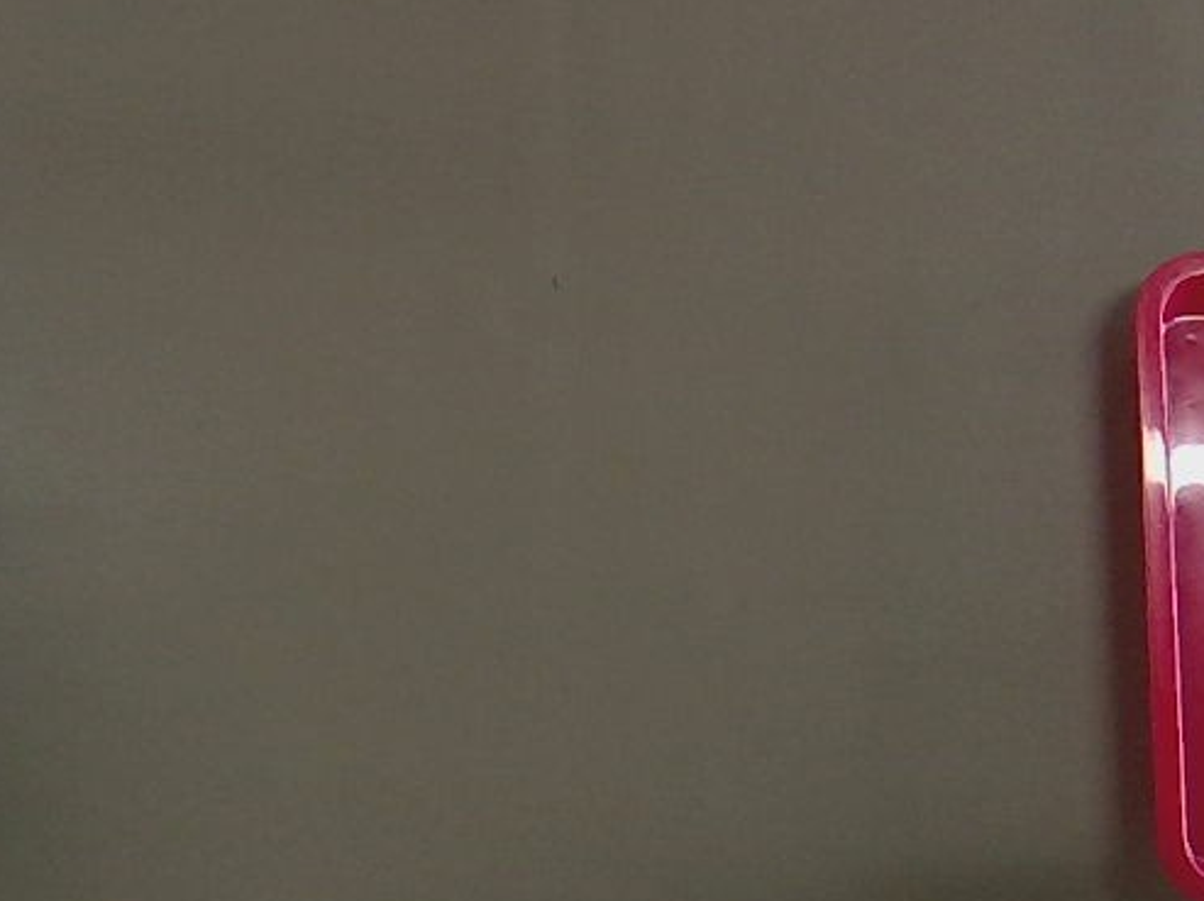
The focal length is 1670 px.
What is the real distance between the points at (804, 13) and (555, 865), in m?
0.469
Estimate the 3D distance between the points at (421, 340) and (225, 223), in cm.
12.1
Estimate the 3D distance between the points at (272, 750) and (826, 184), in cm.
41.5
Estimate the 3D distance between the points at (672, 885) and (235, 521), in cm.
29.2
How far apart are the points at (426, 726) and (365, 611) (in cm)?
6.7
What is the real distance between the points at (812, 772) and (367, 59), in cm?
44.2
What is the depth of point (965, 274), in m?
0.881
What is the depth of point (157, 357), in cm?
87.7
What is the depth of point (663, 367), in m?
0.876
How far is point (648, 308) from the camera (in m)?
0.877
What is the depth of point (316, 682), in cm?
85.5
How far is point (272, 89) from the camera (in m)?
0.889
